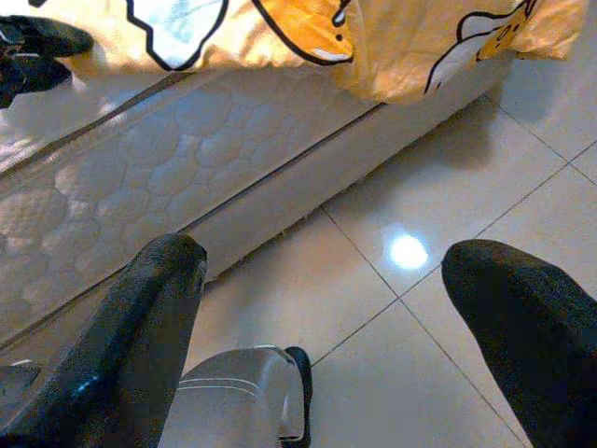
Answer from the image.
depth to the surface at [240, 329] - 744 mm
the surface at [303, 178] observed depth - 681 mm
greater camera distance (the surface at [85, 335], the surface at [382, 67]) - The surface at [382, 67]
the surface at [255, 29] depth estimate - 344 mm
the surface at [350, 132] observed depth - 650 mm
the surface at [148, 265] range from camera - 77 mm
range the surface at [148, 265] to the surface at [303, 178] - 611 mm
